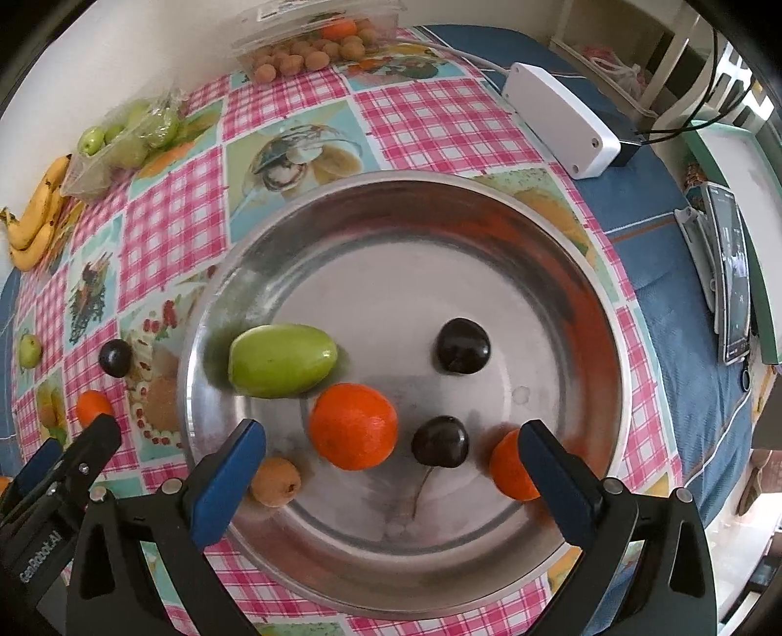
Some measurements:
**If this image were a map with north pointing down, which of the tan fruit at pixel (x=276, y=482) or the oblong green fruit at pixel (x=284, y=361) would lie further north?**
The tan fruit

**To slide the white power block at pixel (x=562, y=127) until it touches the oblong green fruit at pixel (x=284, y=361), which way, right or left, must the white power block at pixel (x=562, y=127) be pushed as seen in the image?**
Left

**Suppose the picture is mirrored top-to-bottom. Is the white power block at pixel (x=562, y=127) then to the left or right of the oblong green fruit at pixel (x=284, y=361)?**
Right

